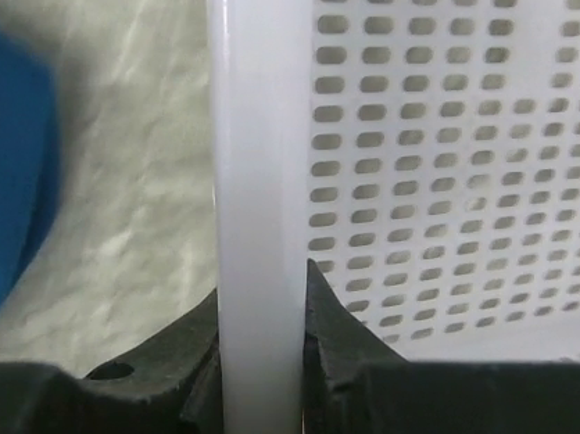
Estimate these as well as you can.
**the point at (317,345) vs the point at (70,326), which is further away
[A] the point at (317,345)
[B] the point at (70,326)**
B

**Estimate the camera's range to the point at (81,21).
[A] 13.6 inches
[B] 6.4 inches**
B

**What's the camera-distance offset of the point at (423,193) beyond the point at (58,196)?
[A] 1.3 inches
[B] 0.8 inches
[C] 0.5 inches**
A

